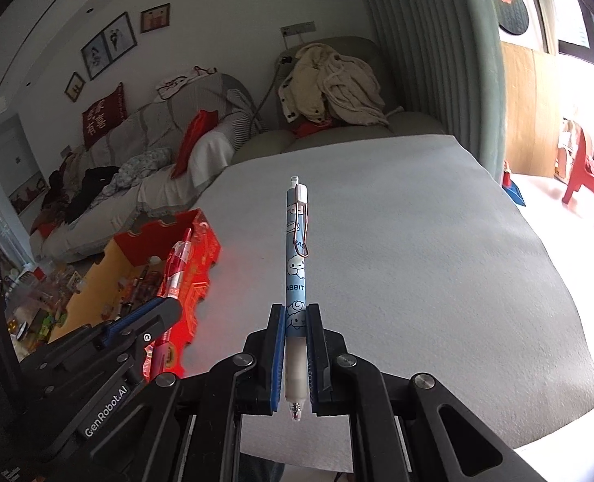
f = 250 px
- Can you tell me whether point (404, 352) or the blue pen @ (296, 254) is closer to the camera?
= blue pen @ (296, 254)
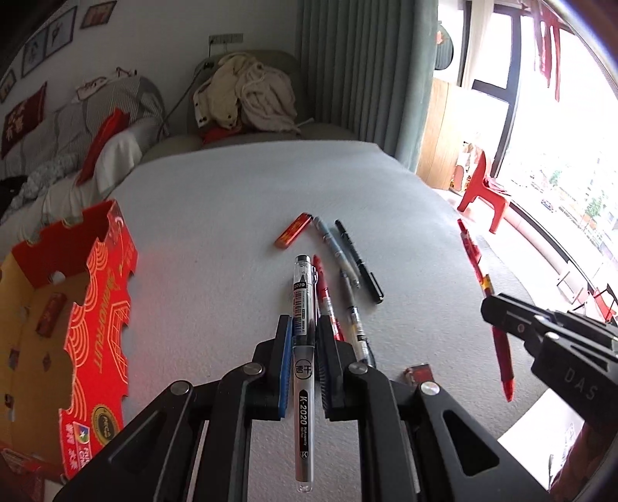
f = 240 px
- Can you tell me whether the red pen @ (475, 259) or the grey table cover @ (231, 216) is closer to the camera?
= red pen
